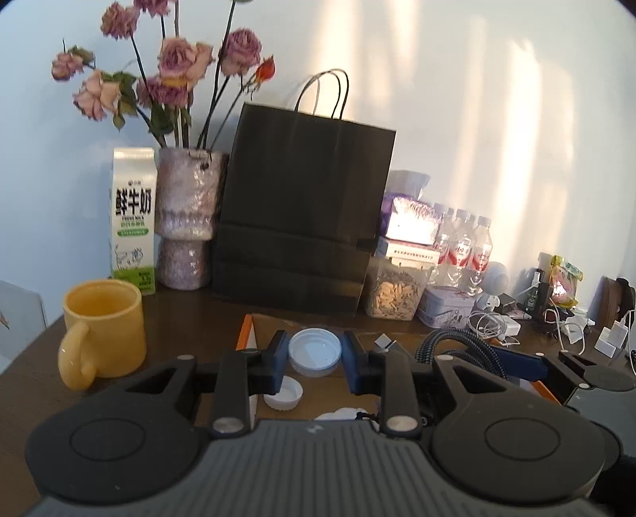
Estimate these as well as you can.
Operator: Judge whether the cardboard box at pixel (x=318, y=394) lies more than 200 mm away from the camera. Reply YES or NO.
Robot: YES
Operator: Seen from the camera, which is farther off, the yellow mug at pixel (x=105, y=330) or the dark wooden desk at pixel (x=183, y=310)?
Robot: dark wooden desk
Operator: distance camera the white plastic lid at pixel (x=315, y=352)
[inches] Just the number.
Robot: 4.9
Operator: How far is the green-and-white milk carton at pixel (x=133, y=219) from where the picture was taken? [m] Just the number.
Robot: 0.383
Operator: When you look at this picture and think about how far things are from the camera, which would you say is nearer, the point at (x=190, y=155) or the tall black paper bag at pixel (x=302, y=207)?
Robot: point at (x=190, y=155)
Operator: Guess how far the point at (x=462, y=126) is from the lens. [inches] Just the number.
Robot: 21.8
